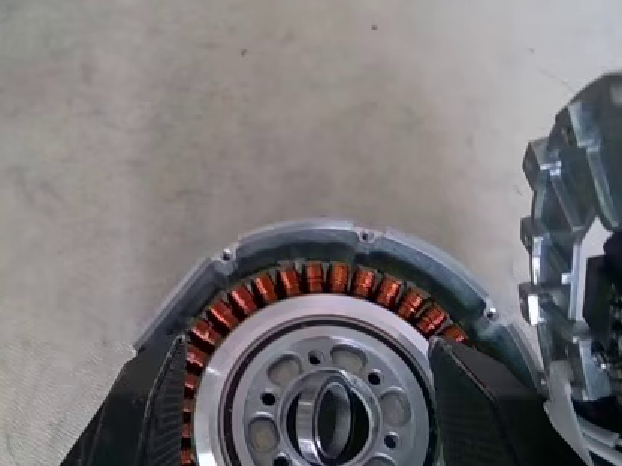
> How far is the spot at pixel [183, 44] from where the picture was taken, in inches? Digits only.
8.0
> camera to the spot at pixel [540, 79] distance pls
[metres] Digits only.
0.212
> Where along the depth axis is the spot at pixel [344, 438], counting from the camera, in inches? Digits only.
4.8
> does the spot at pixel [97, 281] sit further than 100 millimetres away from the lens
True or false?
True
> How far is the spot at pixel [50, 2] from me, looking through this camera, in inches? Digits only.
8.1
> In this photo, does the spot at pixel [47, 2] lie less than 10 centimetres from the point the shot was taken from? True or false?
False
